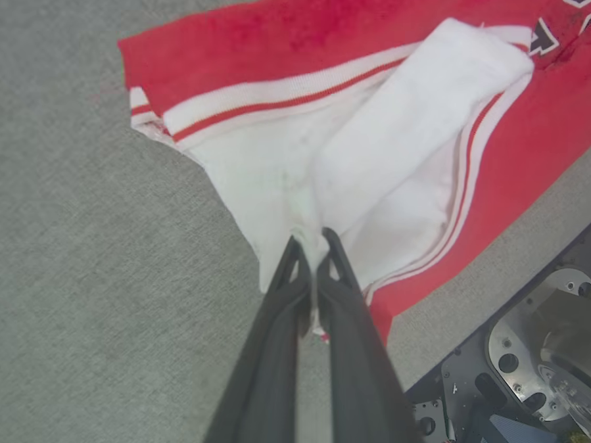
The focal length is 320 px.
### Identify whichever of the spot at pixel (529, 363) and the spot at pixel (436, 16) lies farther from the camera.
the spot at pixel (529, 363)

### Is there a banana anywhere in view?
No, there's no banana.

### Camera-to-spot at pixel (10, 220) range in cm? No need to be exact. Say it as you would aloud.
seventeen centimetres

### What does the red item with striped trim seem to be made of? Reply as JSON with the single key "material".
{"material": "fabric"}

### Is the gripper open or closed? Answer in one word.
Closed

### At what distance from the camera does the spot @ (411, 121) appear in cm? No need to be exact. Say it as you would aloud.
fifteen centimetres

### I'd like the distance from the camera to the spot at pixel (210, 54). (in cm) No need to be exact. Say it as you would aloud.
sixteen centimetres

